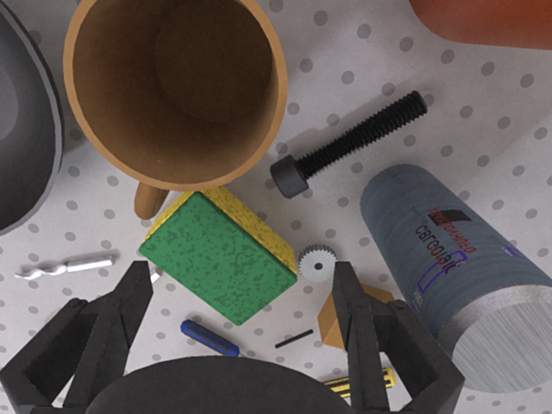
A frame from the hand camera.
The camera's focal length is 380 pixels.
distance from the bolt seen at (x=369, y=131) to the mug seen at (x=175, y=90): 11.7 cm.
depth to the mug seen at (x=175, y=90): 22.1 cm.
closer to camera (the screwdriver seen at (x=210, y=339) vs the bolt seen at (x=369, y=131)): The bolt.
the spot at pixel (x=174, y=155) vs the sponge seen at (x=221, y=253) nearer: The spot at pixel (x=174, y=155).
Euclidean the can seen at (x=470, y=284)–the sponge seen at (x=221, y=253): 13.8 cm.
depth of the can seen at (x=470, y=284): 14.0 cm.
